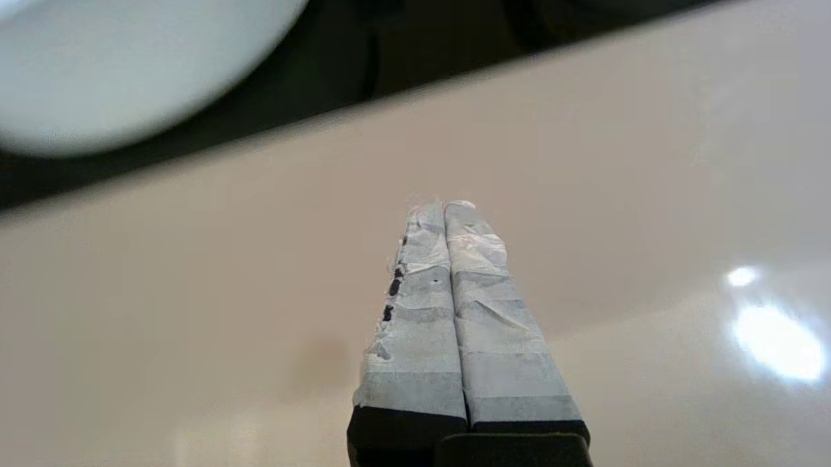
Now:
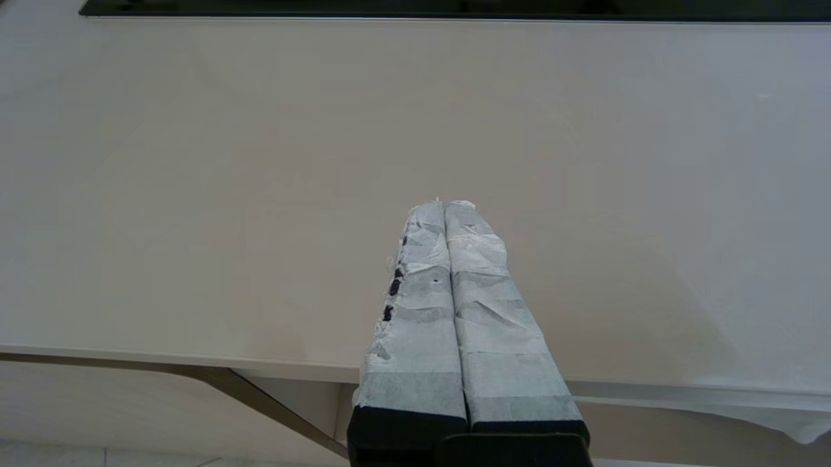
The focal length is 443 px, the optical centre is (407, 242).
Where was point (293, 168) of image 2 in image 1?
[228, 389]
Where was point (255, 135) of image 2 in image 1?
[171, 351]
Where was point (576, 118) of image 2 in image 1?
[544, 213]
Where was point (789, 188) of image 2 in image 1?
[823, 247]
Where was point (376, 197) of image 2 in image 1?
[336, 406]
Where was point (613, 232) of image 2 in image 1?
[628, 377]
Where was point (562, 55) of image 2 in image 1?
[505, 118]
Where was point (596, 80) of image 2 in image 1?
[554, 146]
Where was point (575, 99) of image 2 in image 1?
[537, 184]
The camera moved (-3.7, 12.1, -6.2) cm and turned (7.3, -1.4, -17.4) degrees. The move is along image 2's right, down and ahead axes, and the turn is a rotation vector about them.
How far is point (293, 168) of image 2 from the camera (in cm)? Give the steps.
In image 1: (228, 389)
Lens distortion: small
Corrected for the turn = (228, 389) rotated by (-7.3, 1.4, 17.4) degrees = (187, 390)
Disparity in y = 390 - 168 = 222 px
Pixels from centre = 390 - 242 = 148 px
Depth = (focal length * move down - pixels from centre * move ahead) / disparity = (443 * 12.1 - 148 * (-6.2)) / 222 = (5360.3 - (-917.6)) / 222 = 6277.9 / 222 = 28.3 cm
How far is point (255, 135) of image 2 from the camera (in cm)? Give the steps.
In image 1: (171, 351)
Lens distortion: small
Corrected for the turn = (171, 351) rotated by (-7.3, 1.4, 17.4) degrees = (147, 334)
Disparity in y = 334 - 135 = 199 px
Pixels from centre = 334 - 242 = 92 px
Depth = (focal length * move down - pixels from centre * move ahead) / disparity = (443 * 12.1 - 92 * (-6.2)) / 199 = (5360.3 - (-570.4)) / 199 = 5930.7 / 199 = 29.8 cm
